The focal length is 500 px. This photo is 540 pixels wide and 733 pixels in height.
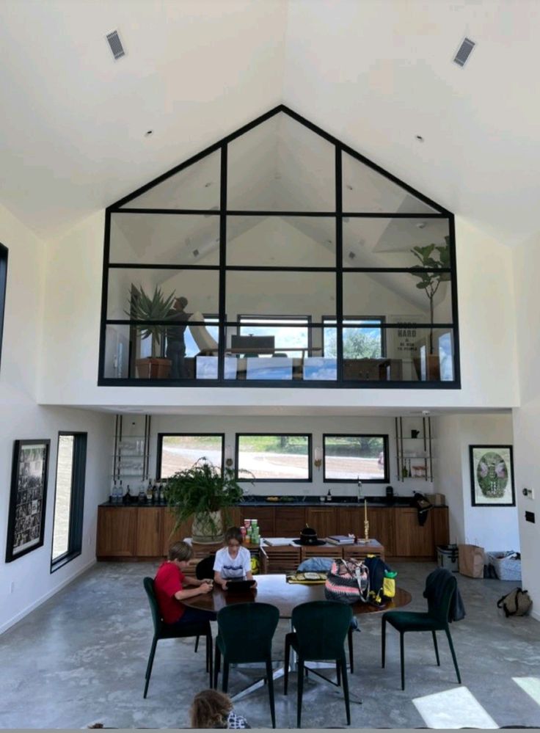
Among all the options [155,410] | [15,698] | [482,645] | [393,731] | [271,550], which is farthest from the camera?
[155,410]

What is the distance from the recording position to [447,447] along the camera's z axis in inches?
343

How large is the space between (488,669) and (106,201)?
670 cm

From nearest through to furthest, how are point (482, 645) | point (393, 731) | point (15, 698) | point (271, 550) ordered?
point (393, 731), point (15, 698), point (482, 645), point (271, 550)

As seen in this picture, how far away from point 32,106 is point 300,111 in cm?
381

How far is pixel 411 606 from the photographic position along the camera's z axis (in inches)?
248

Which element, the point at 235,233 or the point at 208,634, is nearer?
the point at 208,634

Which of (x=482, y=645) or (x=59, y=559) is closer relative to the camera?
(x=482, y=645)

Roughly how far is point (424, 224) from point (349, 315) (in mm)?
1766

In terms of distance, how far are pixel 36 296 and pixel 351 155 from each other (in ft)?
15.2

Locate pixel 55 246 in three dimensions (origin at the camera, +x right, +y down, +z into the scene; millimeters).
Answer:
(-2756, -1536, 6379)

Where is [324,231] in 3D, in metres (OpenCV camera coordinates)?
(0.80, -1.99, 7.31)

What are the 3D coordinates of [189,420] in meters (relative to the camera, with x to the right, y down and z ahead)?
(-1.52, 1.03, 9.42)

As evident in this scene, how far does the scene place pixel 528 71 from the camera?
4.15 m

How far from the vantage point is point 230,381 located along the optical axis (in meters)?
6.31

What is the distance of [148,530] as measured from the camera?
841 cm

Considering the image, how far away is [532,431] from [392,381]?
1.76 metres

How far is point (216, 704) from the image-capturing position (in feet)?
6.74

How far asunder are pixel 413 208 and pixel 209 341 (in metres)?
3.40

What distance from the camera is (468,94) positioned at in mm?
4781

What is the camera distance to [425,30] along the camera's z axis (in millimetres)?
4523

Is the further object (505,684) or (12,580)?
(12,580)

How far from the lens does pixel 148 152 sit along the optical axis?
6086 mm
